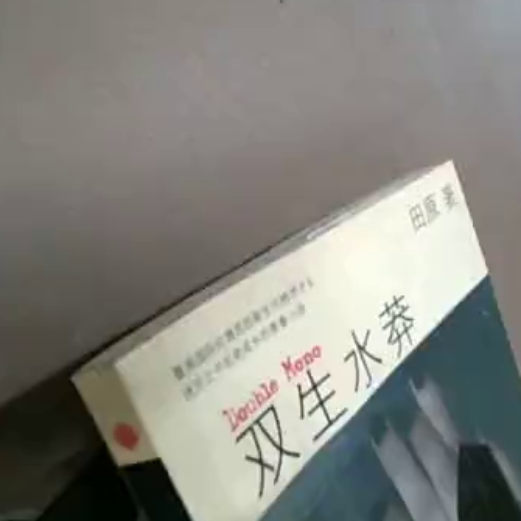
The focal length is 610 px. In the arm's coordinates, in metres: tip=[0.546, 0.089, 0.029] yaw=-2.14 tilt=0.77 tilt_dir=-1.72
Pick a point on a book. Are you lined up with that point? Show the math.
Book: at (346, 394)
Spot straight below the gripper: (300, 456)
Error right in the picture ≈ 0.016 m
Error up in the picture ≈ 0.015 m
Picture right, in the arm's axes = (cos(yaw), sin(yaw)) = (cos(-2.14), sin(-2.14)) = (-0.539, -0.842)
Picture up, in the arm's axes = (-sin(yaw), cos(yaw)) = (0.842, -0.539)
Move = error right × picture right + error up × picture up = 0.016 × (-0.539, -0.842) + 0.015 × (0.842, -0.539) = (0.004, -0.022) m
Goal = tip + move = (0.546, 0.089) + (0.004, -0.022) = (0.550, 0.067) m
Distance to move = √(0.004² + (-0.022)²) = 0.022 m
Lined up (within 0.02 m)? 0.022 ≥ 0.02, so no
